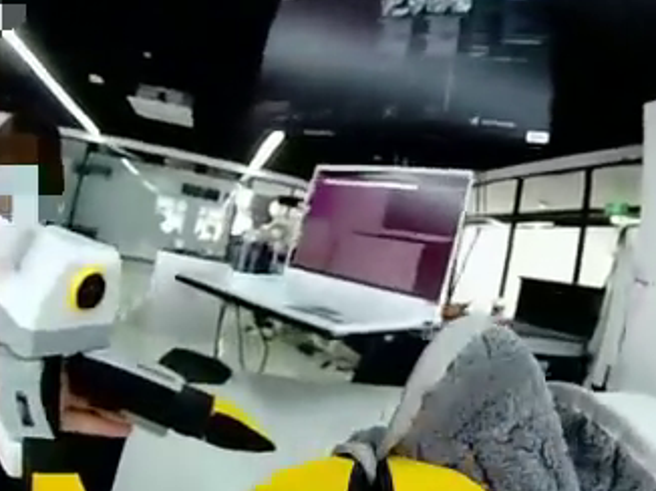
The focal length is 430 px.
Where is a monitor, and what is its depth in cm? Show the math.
Pixel: (383, 224)
Endpoints: (366, 284), (395, 167)
Size in pixels = √((395 − 366)² + (284 − 167)²) = 121 px
Actual size ≈ 21.8 cm
Distance from the camera = focal length × actual size ÷ size in pixels = 430 × 21.8 ÷ 121 = 77.5 cm
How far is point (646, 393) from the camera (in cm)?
215.8
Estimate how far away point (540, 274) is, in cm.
415.5
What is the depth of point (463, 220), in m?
0.661
